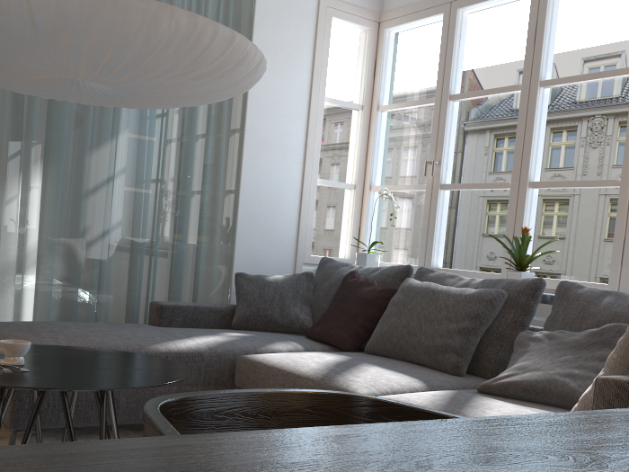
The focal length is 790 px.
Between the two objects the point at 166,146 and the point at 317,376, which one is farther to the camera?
the point at 166,146

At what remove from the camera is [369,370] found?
128 inches

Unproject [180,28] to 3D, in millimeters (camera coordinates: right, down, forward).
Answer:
(-437, -672, 2682)

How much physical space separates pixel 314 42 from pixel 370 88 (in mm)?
510

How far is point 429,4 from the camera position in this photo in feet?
16.6

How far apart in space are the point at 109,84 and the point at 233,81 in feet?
1.51

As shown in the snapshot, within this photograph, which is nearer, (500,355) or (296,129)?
(500,355)

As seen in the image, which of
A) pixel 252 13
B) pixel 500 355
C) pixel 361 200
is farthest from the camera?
pixel 361 200

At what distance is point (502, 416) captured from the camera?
1175mm

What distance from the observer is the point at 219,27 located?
278 cm

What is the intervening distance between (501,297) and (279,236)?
1.97 meters

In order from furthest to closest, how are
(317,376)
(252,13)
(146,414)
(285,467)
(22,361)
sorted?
(252,13) → (317,376) → (22,361) → (146,414) → (285,467)

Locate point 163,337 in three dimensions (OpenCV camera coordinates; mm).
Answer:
(-705, 477, 3713)

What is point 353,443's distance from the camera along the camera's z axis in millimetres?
917

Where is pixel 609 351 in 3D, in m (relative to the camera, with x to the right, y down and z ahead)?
(1.07, 0.41, 2.82)

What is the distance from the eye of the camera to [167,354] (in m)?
3.47

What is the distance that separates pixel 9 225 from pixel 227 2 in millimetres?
1824

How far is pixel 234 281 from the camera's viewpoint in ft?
15.2

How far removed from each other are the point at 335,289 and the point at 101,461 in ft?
12.1

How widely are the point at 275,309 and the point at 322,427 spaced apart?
3427 millimetres

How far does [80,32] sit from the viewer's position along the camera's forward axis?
2.61 meters

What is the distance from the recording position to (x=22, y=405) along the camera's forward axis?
123 inches

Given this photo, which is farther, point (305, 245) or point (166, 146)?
point (305, 245)
